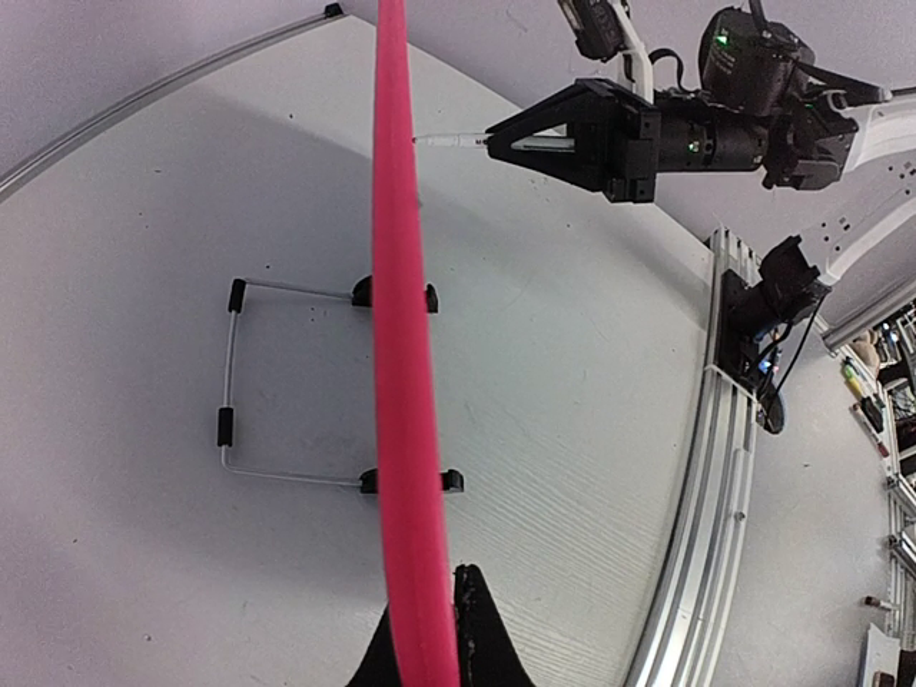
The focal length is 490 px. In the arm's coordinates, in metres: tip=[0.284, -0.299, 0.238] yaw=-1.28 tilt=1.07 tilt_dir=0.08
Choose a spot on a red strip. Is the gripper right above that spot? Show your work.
Red strip: pixel (408, 430)
Where the gripper would land: (320, 601)
Offset right in the image ~ -0.022 m, ignoring height (the point only appears right of the landing spot because of the viewpoint)
Offset up in the image ~ 0.014 m
Image right, in the arm's axes = (cos(yaw), sin(yaw)) = (cos(-1.28), sin(-1.28)) = (0.287, -0.958)
Image up, in the arm's axes = (-sin(yaw), cos(yaw)) = (0.958, 0.287)
Move = offset right * image right + offset up * image up = -0.022 * (0.287, -0.958) + 0.014 * (0.958, 0.287) = (0.007, 0.025) m
Goal = tip + move = (0.284, -0.299) + (0.007, 0.025) = (0.291, -0.274) m
Distance to move = sqrt(0.007**2 + 0.025**2) = 0.026 m
Lined up (within 0.02 m)? 0.026 >= 0.02, so no
